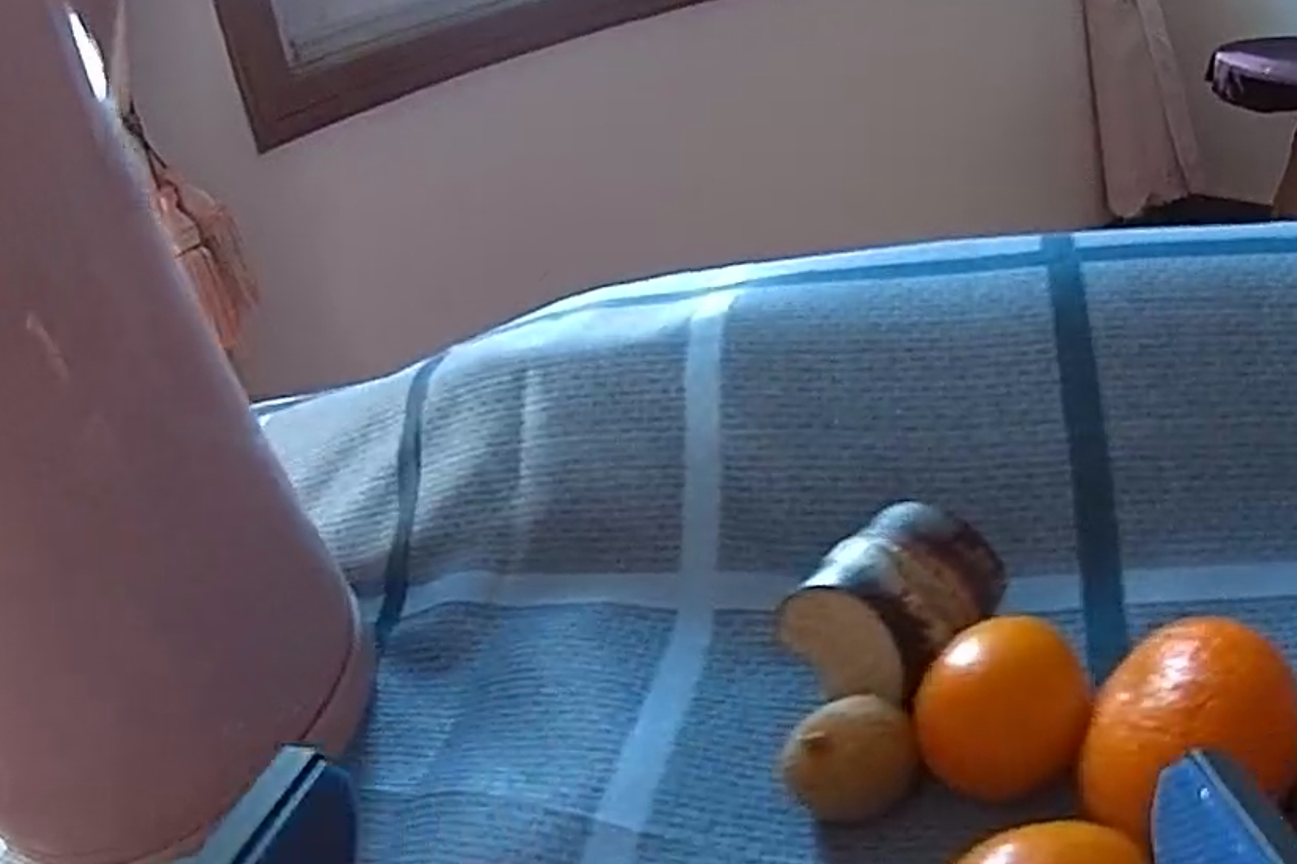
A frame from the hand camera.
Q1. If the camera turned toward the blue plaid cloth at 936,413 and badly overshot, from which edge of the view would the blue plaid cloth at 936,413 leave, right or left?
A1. Left

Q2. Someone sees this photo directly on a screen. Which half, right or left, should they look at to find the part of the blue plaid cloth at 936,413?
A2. Right

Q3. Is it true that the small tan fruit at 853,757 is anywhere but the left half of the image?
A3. Yes

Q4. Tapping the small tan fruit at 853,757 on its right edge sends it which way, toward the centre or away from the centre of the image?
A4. Toward the centre

